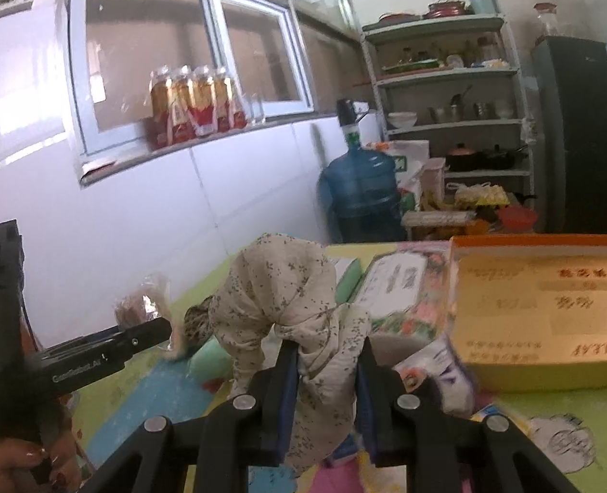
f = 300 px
1. Between the spot at (x=551, y=136) and the spot at (x=430, y=139), which is nearer the lens? Tell me briefly.
Pretty sure it's the spot at (x=551, y=136).
2. Say the depth of the spot at (x=90, y=245). Tell me briefly.
Close to 0.39 m.
3. I'm trying to figure out how much farther back the spot at (x=366, y=237) is than the spot at (x=229, y=154). Any idea? Tell me briefly.
That's about 0.41 m.
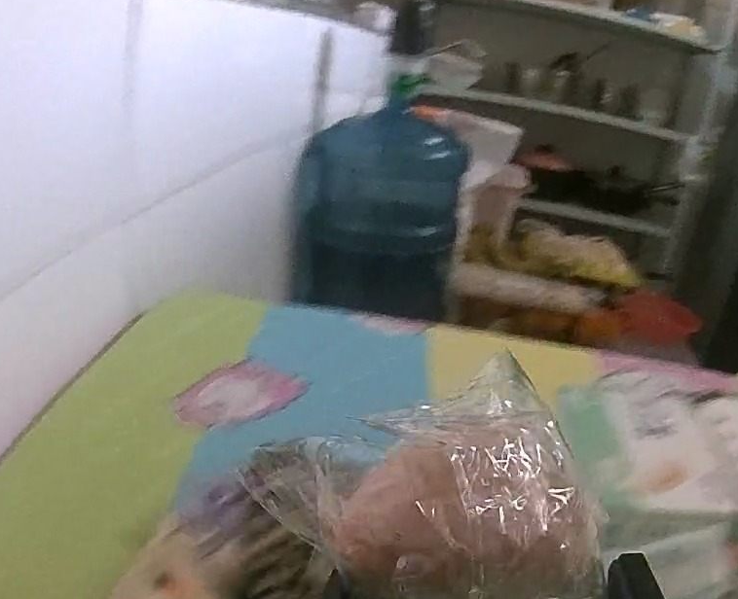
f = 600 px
4. Between the spot at (x=90, y=264) and the spot at (x=621, y=31), which is nearer the lens? Tell me briefly.
Pretty sure it's the spot at (x=90, y=264).
5. Say the depth of the spot at (x=676, y=517). Tell me briefly.
Close to 0.19 m.
6. I'm trying to figure out how much farther back the spot at (x=289, y=263) is than the spot at (x=394, y=486). Any idea? Tell me briefly.
That's about 0.89 m.
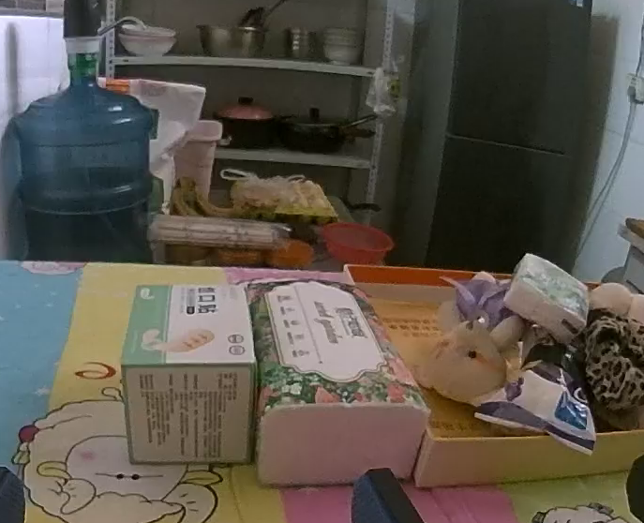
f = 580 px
7. Between the spot at (x=221, y=264) and the spot at (x=445, y=252), which is nearer the lens? Tell me briefly.
Pretty sure it's the spot at (x=221, y=264).
8. Say the depth of the spot at (x=271, y=265). Tell me briefly.
Close to 1.13 m.
9. I'm trying to figure out how much farther back the spot at (x=115, y=346) is than the spot at (x=571, y=497). Any idea? Tell me briefly.
That's about 0.08 m.
